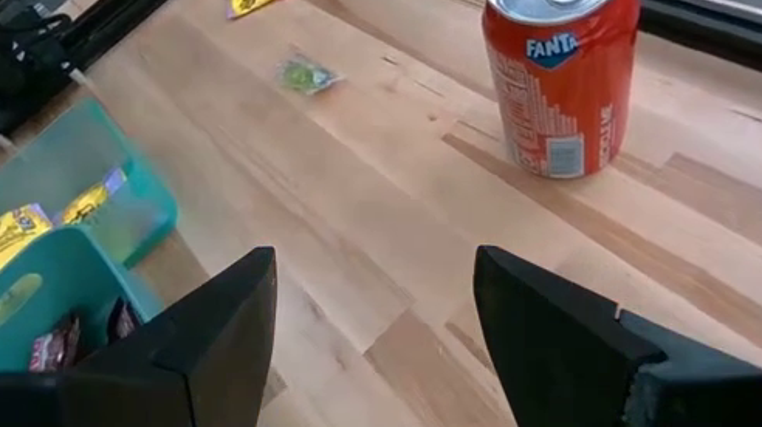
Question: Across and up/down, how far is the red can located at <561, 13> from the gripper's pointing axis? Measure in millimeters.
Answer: 81 mm right, 48 mm up

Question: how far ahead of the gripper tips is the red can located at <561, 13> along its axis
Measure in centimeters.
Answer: 11.9 cm

